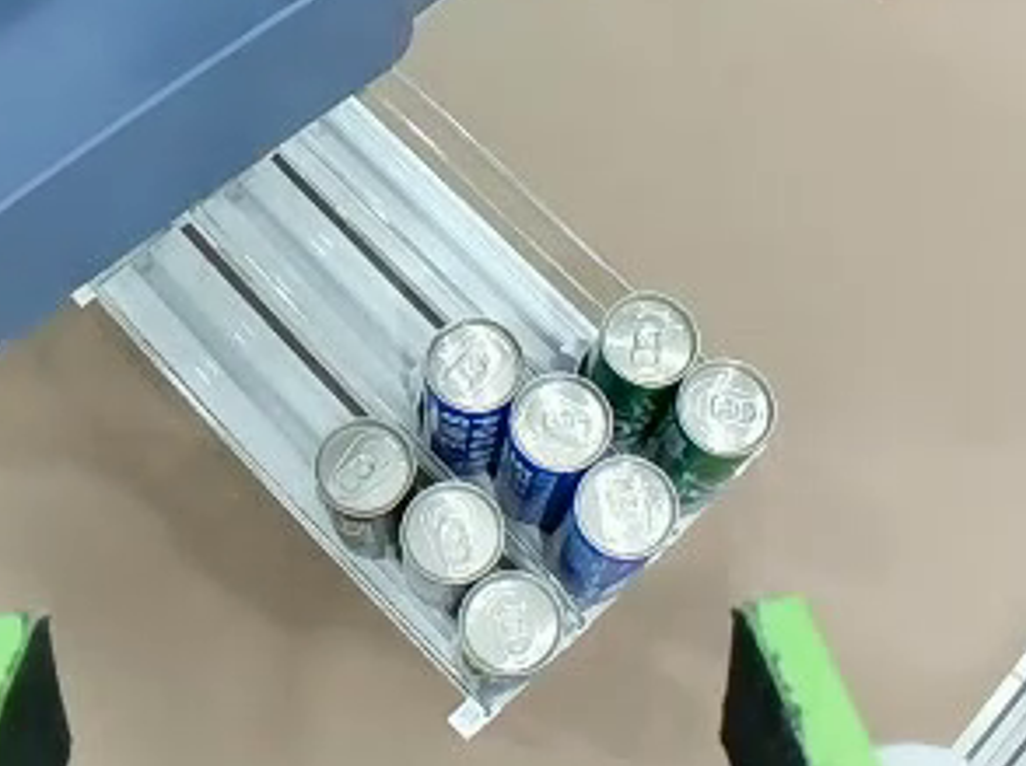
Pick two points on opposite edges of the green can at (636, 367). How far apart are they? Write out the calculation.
True span: about 4.7 cm
Opposite edges: (596, 342), (673, 390)
Span in pixels = sqrt((673 - 596)^2 + (390 - 342)^2) = 91 px
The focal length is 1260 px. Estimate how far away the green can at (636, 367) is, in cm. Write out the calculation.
Depth = focal length * true span / span in pixels = 1260 * 4.7 / 91 = 65.1 cm
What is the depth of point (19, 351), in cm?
77.7
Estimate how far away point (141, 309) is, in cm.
78.7
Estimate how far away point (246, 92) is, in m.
0.544
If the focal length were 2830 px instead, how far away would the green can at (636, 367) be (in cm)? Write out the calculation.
Depth = focal length * true span / span in pixels = 2830 * 4.7 / 91 = 146.2 cm
